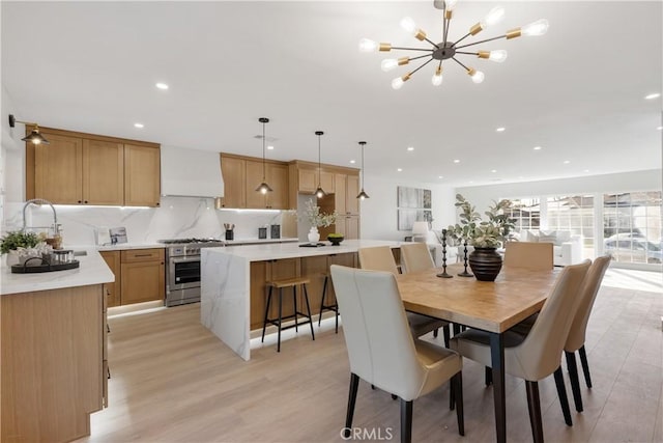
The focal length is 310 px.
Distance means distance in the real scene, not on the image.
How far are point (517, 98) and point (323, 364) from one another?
10.3 feet

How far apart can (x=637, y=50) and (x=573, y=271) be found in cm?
193

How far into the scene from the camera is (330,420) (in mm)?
1908

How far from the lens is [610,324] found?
11.8ft

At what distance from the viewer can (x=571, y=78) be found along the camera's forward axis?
2609mm

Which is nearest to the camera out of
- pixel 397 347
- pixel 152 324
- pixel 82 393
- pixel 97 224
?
pixel 397 347

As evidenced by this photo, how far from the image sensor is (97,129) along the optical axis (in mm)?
3916

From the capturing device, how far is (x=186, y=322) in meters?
3.74

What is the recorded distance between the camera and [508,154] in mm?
5570

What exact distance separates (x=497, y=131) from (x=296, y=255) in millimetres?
3243

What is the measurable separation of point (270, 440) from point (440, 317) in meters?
1.18

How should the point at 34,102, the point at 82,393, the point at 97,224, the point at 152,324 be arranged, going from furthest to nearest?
the point at 97,224 > the point at 152,324 > the point at 34,102 > the point at 82,393

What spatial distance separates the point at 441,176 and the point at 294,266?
6204 mm

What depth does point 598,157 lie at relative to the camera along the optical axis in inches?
230

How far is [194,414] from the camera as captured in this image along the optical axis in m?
1.97

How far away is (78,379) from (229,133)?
3.19 metres

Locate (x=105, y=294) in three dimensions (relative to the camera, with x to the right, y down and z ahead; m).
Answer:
(-1.36, 0.43, 1.84)

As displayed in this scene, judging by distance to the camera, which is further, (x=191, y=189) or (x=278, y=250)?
(x=191, y=189)

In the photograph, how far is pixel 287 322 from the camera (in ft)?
11.4

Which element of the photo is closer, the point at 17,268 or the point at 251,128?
the point at 17,268

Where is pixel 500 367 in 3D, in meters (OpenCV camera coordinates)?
(0.80, 0.69, 1.44)

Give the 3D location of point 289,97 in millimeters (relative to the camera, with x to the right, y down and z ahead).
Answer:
(-406, -1204, 2973)

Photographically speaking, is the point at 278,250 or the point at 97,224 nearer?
the point at 278,250
